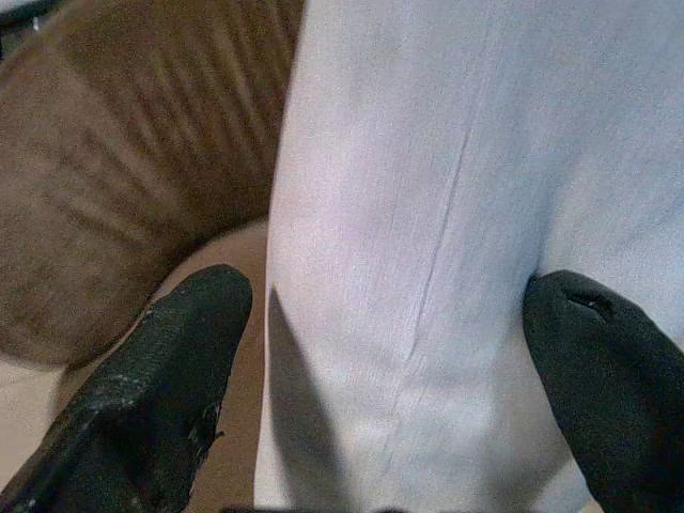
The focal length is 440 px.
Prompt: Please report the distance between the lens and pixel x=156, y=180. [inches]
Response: 25.9

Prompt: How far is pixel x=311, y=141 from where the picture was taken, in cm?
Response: 9.6

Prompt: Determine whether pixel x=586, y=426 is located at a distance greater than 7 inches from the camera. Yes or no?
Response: No.

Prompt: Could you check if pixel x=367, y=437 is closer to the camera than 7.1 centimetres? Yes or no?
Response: No.

